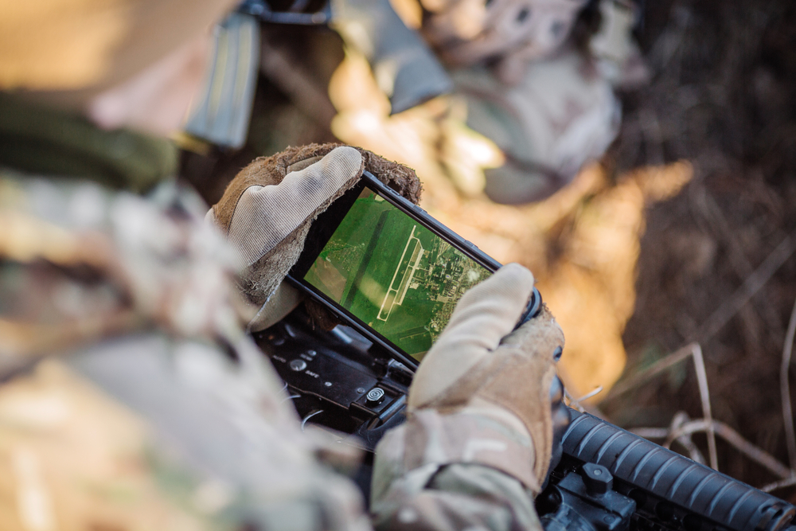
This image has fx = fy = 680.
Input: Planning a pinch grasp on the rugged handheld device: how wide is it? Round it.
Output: Probably around 8 centimetres.
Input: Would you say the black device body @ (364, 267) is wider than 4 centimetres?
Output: yes
